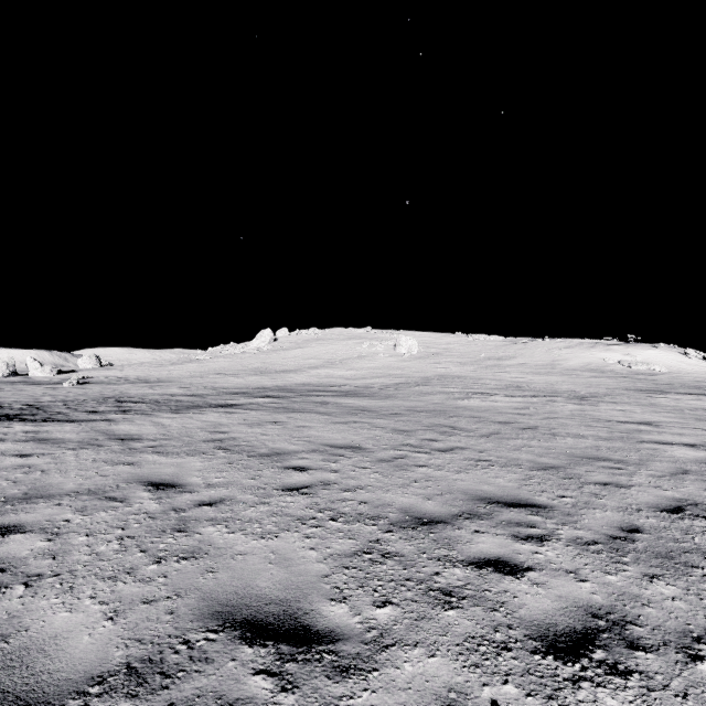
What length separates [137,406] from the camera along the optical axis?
49.4 feet

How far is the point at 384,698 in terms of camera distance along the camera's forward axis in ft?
7.39

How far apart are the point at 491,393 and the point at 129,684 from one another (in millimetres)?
20105

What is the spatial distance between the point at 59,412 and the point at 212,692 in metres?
15.2

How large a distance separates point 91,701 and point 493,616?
2.95 meters

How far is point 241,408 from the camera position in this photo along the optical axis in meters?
14.5

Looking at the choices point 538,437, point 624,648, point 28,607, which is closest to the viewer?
point 624,648

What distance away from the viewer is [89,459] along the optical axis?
725 centimetres

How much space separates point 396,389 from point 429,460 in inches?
561

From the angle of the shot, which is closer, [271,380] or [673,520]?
[673,520]

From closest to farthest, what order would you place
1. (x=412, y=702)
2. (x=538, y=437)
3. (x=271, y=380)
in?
(x=412, y=702), (x=538, y=437), (x=271, y=380)

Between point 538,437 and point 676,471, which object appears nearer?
point 676,471

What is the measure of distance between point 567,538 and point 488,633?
223 centimetres

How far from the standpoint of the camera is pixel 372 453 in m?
8.09

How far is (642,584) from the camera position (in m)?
3.50

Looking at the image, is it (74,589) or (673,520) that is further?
(673,520)

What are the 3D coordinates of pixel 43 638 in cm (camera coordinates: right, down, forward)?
(-234, 216, 267)

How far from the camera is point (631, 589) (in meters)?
3.41

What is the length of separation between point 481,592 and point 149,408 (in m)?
14.6

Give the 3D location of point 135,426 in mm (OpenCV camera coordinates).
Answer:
(-6606, 2224, 10703)

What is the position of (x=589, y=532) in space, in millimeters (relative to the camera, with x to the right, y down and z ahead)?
(3061, 2319, 4566)

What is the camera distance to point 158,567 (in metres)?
3.60

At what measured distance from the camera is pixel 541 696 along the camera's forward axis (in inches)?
90.2
